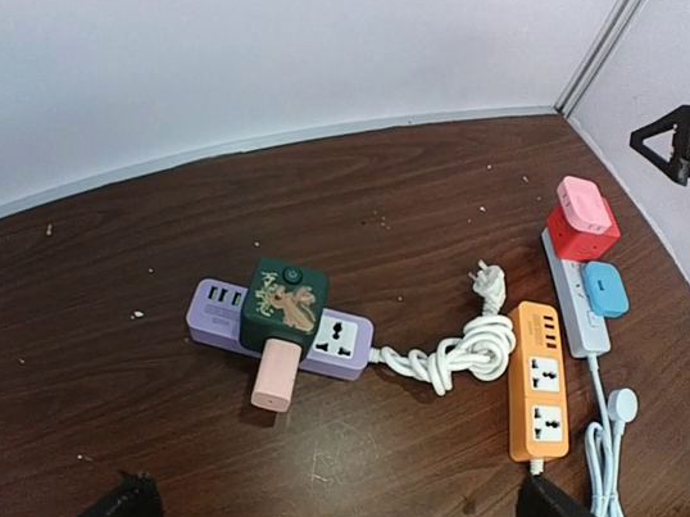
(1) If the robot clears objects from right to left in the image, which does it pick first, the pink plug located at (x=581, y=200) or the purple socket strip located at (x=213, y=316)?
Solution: the pink plug
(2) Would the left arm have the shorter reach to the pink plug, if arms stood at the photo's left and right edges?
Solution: no
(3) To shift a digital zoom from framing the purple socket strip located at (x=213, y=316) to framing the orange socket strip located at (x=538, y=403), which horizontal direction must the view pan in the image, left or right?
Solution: right
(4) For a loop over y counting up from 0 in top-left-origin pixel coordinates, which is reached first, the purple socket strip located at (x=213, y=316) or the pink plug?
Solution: the pink plug
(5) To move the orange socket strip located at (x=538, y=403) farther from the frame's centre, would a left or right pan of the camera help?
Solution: left
